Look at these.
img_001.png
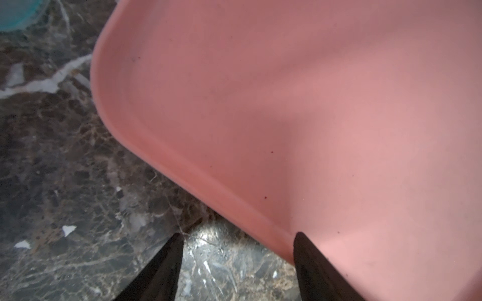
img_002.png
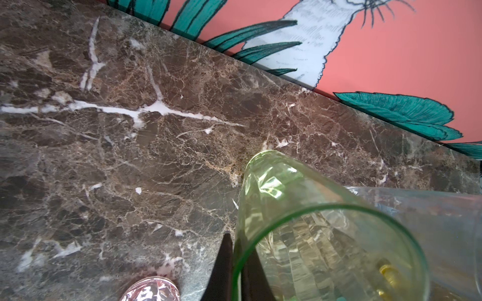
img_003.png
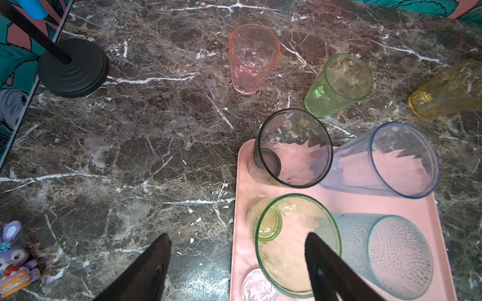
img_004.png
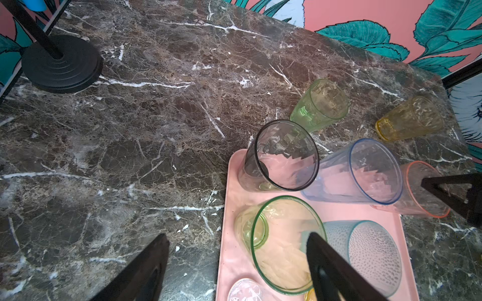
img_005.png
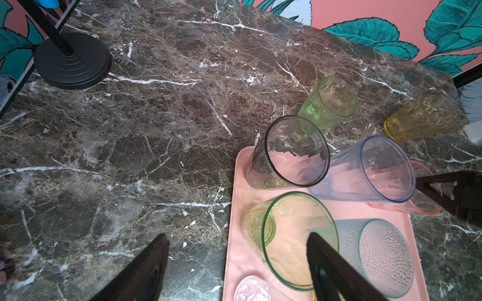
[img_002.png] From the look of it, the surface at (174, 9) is 18.4 centimeters from the camera.
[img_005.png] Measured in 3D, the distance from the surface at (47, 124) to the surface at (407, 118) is 71.7 centimeters.
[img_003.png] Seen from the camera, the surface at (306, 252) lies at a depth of 9.4 centimeters.
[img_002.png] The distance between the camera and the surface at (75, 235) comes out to 15.7 centimeters.
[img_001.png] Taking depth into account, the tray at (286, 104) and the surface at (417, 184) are 9.5 centimeters apart.
